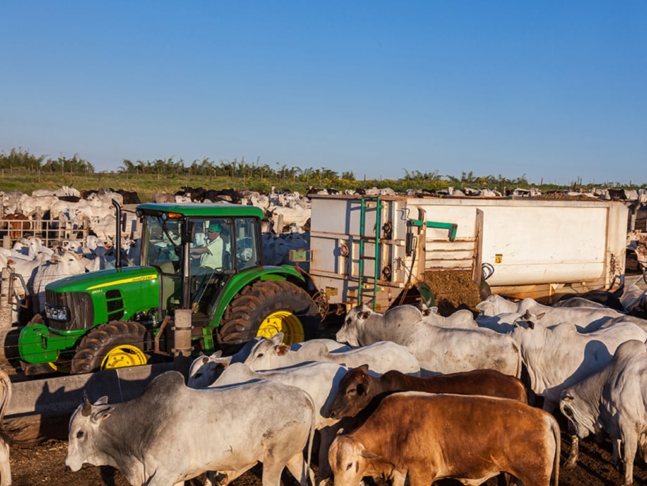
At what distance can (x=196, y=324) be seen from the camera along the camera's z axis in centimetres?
915

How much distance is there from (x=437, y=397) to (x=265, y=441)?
5.01 ft

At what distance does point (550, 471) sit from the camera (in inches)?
223

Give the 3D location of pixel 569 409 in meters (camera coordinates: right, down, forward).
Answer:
(2.60, 1.75, 7.38)

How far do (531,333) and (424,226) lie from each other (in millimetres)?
3590

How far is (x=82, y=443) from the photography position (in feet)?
18.9

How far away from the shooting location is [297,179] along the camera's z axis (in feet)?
211

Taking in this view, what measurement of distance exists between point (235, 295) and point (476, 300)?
453cm

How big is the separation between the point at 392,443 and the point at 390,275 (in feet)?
18.7

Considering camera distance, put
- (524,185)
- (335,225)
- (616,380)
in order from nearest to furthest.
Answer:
1. (616,380)
2. (335,225)
3. (524,185)

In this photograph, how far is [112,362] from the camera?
8.42 metres

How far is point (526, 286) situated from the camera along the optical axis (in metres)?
13.4

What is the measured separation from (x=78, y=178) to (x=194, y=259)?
4877 cm

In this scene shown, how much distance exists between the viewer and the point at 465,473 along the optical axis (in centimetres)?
589

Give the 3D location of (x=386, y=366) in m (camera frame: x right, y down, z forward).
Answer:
(0.69, 1.34, 7.57)

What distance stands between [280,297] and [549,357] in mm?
3562

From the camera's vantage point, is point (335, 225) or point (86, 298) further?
point (335, 225)

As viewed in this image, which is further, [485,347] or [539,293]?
[539,293]

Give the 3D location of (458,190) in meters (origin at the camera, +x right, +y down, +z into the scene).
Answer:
(7.63, -2.99, 39.46)

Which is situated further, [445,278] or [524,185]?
[524,185]

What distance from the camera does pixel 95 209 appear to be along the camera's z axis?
26.1m

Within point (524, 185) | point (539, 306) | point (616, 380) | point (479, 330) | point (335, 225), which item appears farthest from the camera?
point (524, 185)

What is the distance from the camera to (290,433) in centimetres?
588
